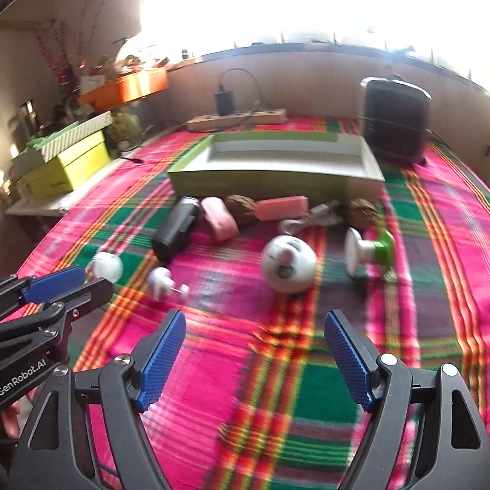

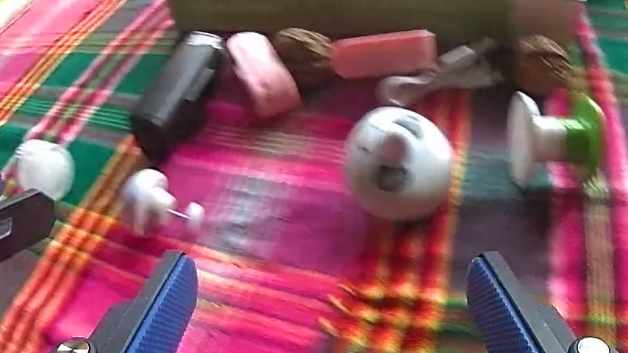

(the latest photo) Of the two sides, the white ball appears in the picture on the left.
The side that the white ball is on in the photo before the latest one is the left.
